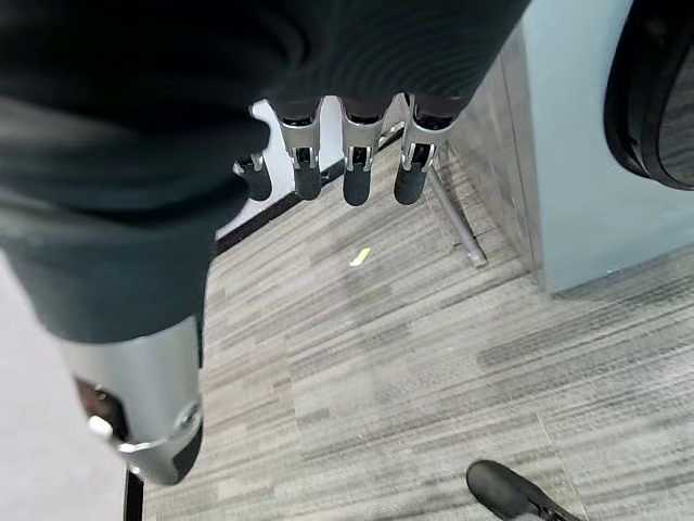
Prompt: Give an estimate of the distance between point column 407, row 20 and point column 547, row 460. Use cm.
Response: 61.9 centimeters

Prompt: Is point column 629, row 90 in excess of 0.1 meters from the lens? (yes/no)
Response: yes

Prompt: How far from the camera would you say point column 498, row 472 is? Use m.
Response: 0.517 meters

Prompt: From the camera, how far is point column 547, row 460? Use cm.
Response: 50.4 centimeters

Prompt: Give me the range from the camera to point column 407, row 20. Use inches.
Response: 2.6 inches

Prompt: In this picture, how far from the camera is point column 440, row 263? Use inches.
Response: 27.2 inches

